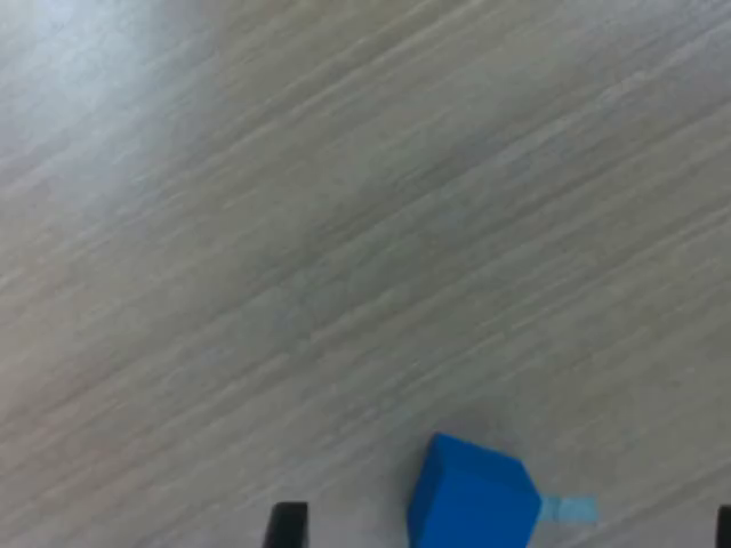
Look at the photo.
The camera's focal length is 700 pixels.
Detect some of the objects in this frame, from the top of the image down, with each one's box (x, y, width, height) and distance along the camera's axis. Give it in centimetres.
blue cube: [408, 434, 133, 114], 16.9 cm
light blue tape: [539, 495, 60, 28], 19.5 cm

